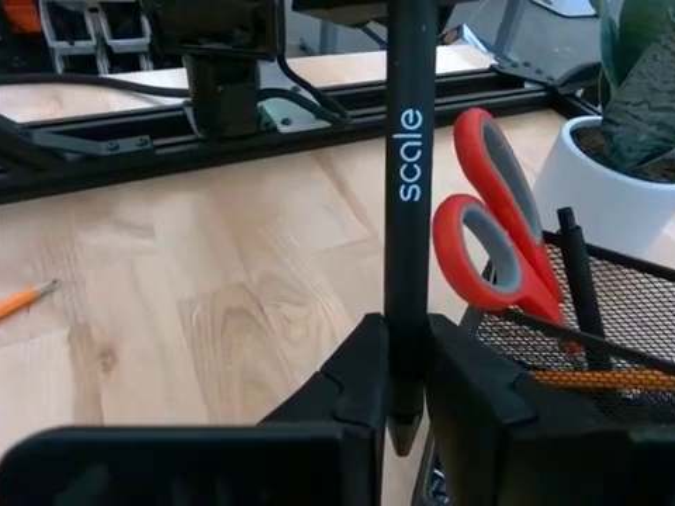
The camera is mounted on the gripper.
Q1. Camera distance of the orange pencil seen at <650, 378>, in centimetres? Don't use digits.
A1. Seventeen centimetres

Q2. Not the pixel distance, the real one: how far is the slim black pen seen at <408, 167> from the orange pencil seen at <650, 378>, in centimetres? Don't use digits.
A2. Fifteen centimetres

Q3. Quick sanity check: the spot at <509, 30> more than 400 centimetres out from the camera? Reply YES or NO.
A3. NO

